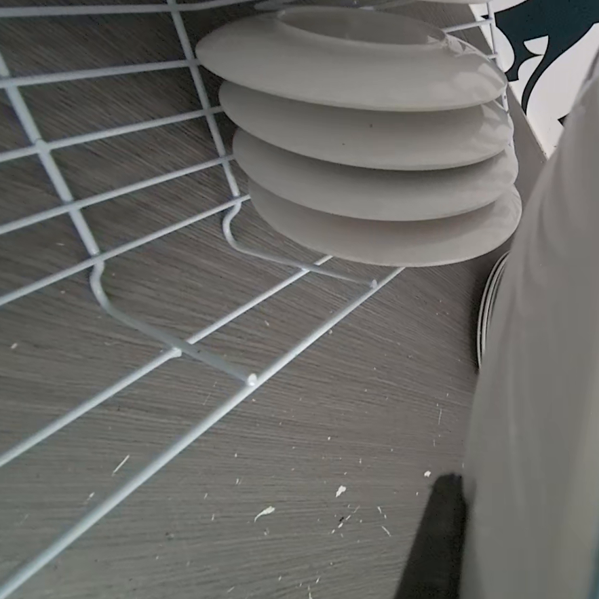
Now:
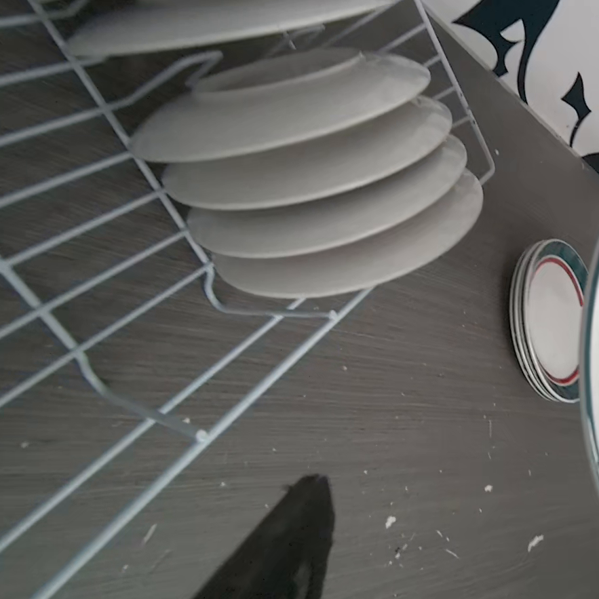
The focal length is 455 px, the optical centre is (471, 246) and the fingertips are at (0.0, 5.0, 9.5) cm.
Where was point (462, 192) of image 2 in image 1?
[505, 206]
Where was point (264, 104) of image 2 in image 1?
[344, 59]
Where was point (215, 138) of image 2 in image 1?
[289, 76]
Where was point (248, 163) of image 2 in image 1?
[315, 112]
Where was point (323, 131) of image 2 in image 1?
[399, 106]
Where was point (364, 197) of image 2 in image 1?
[418, 181]
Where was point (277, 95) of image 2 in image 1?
[358, 54]
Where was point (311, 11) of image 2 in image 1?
out of view
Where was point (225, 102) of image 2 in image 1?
[307, 44]
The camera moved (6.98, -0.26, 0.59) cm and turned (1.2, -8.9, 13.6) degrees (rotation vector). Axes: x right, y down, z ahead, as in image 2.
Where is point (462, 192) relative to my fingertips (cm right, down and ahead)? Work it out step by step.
Same point in image 1: (505, 206)
Lens distortion: small
Corrected for the turn = (505, 206) rotated by (-1.2, 8.9, -13.6) degrees = (567, 199)
Disparity in x = 567 − 462 = 105 px
Pixels from centre = 567 − 471 = 96 px
Depth = (focal length × move right − pixels from centre × move ahead) ÷ disparity = (455 × 6.98 − 96 × 0.59) ÷ 105 = (3175.9 − 56.64) ÷ 105 = 3119.26 ÷ 105 = 29.7 cm
Right of the camera ≈ -0.6 cm
Down from the camera ≈ -3.3 cm
From the fingertips = (right, down, depth) − fingertips = (-0.6, -3.3, 29.7) − (0.0, 5.0, 9.5) = (-0.6, -8.3, 20.2) cm
Between the fingers? no
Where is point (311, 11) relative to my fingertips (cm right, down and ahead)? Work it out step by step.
Same point in image 1: out of view, so can't triangulate
Depth by eye ≈ 21.5 cm
Right of the camera ≈ -7.6 cm
Down from the camera ≈ -10.4 cm
From the fingertips = (right, down, depth) − fingertips = (-7.6, -10.4, 21.5) − (0.0, 5.0, 9.5) = (-7.6, -15.4, 12.0) cm
Between the fingers? no
